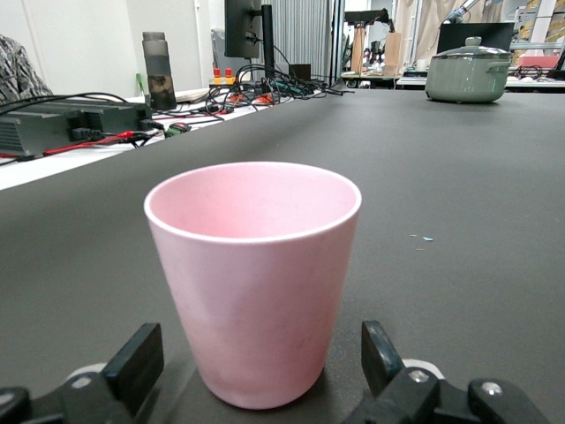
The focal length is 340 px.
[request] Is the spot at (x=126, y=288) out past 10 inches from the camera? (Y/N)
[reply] N
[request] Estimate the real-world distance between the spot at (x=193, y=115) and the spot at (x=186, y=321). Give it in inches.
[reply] Roughly 35.1 inches.
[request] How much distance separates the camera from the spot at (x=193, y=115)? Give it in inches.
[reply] 36.6 inches.
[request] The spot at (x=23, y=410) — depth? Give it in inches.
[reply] About 3.8 inches.
